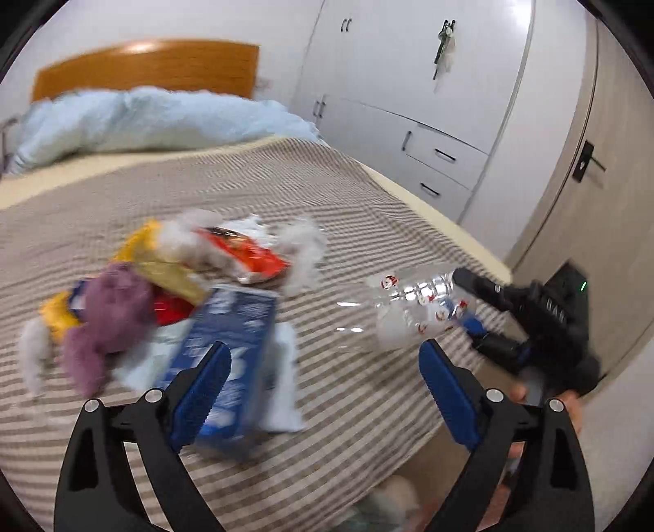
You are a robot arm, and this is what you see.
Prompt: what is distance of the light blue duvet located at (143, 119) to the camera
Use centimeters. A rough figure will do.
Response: 53 cm

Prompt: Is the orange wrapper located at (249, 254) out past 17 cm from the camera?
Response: yes

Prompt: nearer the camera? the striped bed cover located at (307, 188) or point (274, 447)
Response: point (274, 447)

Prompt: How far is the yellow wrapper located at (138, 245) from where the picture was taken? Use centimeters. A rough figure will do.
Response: 23 cm

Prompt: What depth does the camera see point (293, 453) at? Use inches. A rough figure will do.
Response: 7 in

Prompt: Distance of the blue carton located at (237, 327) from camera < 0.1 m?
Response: no

